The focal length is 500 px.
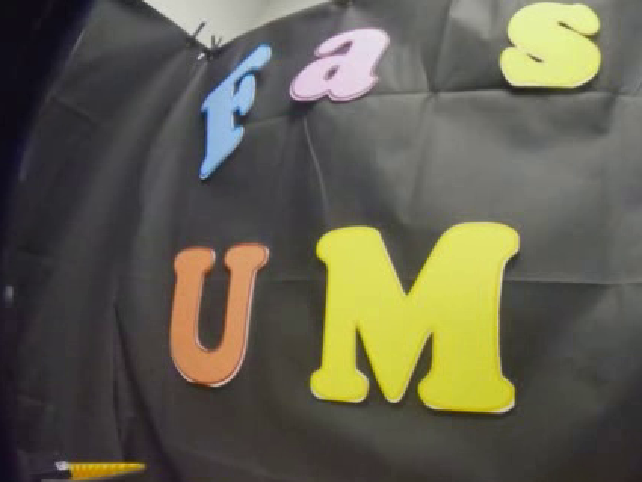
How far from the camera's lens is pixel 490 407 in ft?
2.20

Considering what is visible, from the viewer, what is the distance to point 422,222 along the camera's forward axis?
2.646 ft

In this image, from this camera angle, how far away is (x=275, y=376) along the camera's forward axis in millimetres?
879

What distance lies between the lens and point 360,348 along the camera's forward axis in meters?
0.81

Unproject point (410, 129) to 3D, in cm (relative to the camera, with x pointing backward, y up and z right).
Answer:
(-88.7, 23.1, 14.4)

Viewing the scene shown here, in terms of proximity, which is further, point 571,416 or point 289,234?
point 289,234

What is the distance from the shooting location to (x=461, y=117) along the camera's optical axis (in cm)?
84.5

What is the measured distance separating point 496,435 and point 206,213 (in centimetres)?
79.4

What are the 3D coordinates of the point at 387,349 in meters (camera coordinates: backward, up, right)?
(-0.779, -0.196, 0.107)

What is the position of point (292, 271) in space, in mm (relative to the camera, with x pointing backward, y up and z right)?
(-929, -59, -53)

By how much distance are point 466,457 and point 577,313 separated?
12.19 inches

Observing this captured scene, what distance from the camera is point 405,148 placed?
87.5cm

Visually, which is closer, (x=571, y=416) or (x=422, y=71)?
(x=571, y=416)

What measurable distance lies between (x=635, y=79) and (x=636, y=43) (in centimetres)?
10.5

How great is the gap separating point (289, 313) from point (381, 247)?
0.22 meters

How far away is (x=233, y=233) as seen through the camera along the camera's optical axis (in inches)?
40.79

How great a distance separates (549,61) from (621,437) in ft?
2.49

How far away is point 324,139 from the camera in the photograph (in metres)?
0.96

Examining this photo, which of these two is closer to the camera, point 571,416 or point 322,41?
point 571,416

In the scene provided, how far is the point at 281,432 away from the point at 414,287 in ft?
1.25

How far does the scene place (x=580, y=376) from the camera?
2.036 ft
